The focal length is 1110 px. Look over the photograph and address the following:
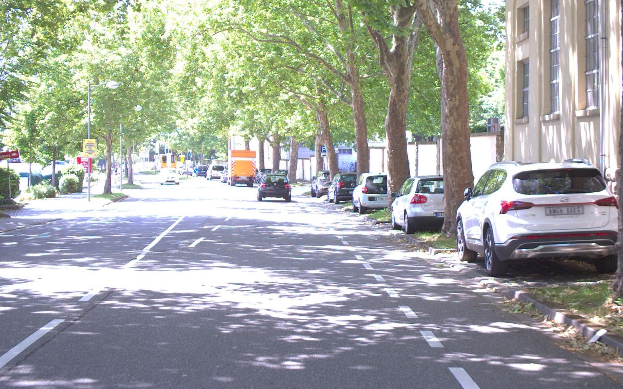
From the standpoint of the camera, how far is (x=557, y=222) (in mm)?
15603

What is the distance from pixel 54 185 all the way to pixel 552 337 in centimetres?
5010

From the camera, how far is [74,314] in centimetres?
1141

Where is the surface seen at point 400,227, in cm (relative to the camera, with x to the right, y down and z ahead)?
(241, 98, 2946)

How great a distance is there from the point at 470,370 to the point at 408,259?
11.0 metres

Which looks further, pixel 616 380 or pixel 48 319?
pixel 48 319

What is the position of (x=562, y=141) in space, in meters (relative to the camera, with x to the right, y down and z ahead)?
(6.40, -1.25, 28.17)

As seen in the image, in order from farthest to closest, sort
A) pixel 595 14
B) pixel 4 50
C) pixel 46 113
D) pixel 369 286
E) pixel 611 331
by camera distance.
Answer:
1. pixel 46 113
2. pixel 4 50
3. pixel 595 14
4. pixel 369 286
5. pixel 611 331

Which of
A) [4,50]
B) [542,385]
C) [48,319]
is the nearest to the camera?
[542,385]

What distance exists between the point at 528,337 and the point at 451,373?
228cm

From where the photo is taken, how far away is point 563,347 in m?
9.87

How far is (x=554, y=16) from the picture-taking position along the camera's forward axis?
1143 inches

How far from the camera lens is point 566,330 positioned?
36.2ft

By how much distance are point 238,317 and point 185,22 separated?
107 ft

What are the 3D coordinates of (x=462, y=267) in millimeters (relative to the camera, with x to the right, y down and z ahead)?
(2514, 1265, 18304)

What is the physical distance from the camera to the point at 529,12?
3257cm

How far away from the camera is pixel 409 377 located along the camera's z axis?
833 centimetres

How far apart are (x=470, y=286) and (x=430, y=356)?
6045mm

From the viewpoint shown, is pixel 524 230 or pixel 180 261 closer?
pixel 524 230

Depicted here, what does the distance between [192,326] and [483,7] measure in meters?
28.8

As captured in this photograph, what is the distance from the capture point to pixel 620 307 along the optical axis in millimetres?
11226

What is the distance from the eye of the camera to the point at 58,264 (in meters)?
17.7

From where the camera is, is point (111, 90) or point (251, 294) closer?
point (251, 294)
